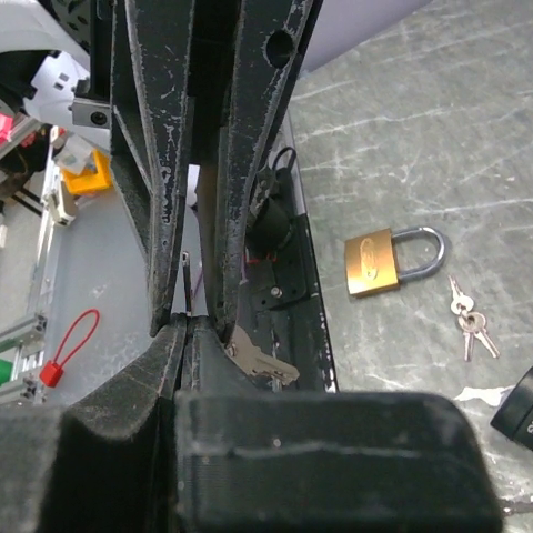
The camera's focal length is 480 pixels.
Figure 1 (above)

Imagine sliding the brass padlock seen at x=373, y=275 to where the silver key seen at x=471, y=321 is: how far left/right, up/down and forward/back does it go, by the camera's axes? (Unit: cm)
6.7 right, 4.1 down, 6.5 back
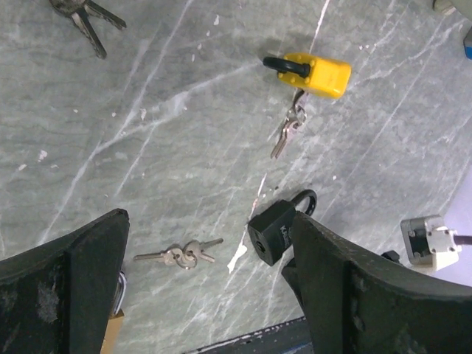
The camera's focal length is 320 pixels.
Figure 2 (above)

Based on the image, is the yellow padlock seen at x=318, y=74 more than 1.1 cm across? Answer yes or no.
yes
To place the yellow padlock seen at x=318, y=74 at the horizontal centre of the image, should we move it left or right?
left
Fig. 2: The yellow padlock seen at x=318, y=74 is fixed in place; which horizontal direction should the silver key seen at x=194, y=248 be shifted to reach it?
right
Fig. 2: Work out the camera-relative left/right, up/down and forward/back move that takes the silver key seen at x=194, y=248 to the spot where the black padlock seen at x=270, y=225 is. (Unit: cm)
7.2 right, 2.0 up, 1.5 forward
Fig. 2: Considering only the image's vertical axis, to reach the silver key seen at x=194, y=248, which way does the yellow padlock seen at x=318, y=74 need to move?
down
